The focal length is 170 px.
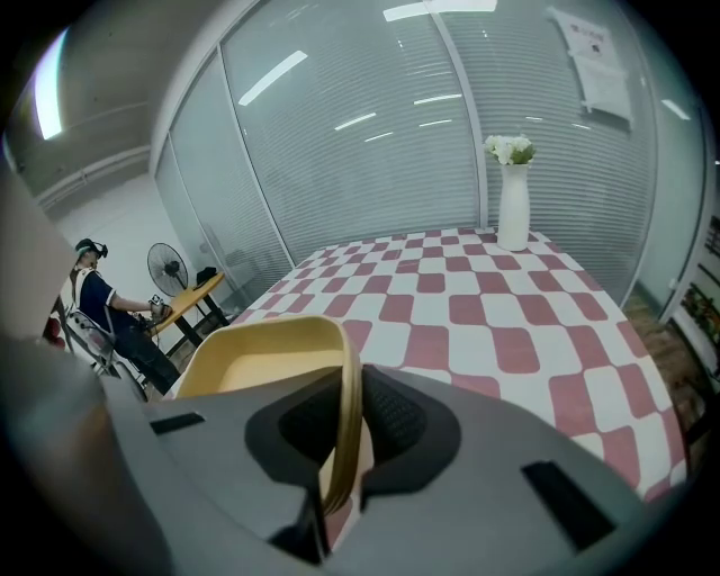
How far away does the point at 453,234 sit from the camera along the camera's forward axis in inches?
22.87

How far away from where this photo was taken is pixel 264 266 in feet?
4.049

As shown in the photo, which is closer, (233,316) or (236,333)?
(236,333)

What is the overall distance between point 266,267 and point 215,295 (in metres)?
1.712

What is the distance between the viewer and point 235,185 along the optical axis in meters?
0.884

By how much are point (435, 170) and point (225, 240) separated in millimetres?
1644

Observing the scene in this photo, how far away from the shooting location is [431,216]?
2.150 feet

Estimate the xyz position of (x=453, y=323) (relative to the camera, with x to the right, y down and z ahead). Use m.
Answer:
(0.161, 0.070, 0.269)

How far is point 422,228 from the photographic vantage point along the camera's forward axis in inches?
27.38

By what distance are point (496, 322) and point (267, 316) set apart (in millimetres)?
547

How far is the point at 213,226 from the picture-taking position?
1209mm

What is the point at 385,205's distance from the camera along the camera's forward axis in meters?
0.699

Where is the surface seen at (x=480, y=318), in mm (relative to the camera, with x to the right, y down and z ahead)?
(209, 62, 256)

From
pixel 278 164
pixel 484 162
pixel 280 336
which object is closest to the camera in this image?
pixel 280 336

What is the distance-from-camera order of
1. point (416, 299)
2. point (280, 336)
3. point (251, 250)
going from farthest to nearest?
point (251, 250) → point (416, 299) → point (280, 336)

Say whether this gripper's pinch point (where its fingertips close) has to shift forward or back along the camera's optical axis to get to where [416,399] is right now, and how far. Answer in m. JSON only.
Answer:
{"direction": "back", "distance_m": 0.043}

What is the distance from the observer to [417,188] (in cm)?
61.1

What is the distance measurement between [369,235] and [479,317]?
0.643 metres

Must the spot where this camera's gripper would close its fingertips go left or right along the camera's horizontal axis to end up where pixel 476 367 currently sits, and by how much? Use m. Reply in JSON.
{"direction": "right", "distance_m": 0.166}

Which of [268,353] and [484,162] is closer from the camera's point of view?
[268,353]

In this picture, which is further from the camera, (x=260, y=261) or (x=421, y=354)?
(x=260, y=261)

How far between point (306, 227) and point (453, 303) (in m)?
0.851

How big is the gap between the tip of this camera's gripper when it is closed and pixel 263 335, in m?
0.087

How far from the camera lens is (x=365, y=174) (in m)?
0.651

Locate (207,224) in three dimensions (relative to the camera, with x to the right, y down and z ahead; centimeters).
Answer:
(-144.6, -55.7, 122.4)

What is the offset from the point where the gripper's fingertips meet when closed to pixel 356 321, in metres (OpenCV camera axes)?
(-0.003, 0.025, 0.239)

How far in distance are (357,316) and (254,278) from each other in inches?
55.69
